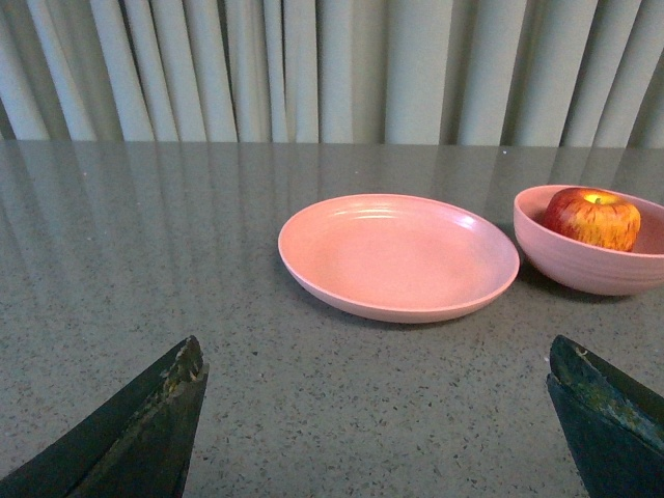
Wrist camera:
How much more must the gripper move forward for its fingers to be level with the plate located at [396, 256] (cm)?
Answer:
It's 24.0 centimeters.
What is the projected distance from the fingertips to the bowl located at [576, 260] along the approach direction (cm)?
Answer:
The bowl located at [576, 260] is 17.5 centimeters ahead.
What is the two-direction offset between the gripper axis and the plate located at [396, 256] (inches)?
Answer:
Move the gripper 1.9 inches right and 4.5 inches down.
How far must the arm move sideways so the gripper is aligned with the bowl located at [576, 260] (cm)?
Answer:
It's 16.6 centimeters right.
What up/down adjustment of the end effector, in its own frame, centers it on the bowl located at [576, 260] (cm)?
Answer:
For the arm to point straight at the bowl located at [576, 260], its up/down shift in the gripper's own frame is 8.1 centimeters down.
